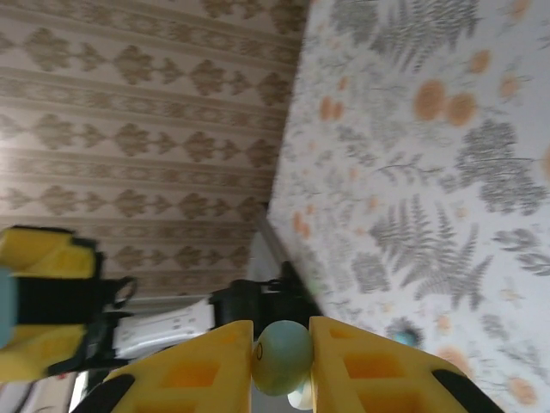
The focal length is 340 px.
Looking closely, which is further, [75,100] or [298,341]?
[75,100]

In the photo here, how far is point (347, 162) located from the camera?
1.513 feet

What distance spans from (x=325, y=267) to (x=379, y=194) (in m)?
0.162

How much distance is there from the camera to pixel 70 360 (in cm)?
20.0

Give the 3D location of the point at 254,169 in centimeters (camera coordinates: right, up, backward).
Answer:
(-5.3, 8.6, -77.9)

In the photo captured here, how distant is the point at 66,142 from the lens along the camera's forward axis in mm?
637

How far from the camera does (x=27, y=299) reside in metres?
0.179

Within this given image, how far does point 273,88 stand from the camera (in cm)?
70.9

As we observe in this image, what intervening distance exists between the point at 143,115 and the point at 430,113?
1.765 ft

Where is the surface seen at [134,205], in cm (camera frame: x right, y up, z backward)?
(-31.3, 0.2, -73.1)

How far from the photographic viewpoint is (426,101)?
1.085 ft

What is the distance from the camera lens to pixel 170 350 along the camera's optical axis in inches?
2.85

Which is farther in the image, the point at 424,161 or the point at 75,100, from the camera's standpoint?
the point at 75,100

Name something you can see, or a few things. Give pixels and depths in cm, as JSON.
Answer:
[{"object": "pale earbud", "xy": [281, 356], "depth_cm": 7.9}]

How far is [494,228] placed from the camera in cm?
26.0

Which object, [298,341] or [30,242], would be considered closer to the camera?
[298,341]

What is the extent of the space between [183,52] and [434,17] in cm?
46.1

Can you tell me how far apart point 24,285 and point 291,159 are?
508mm
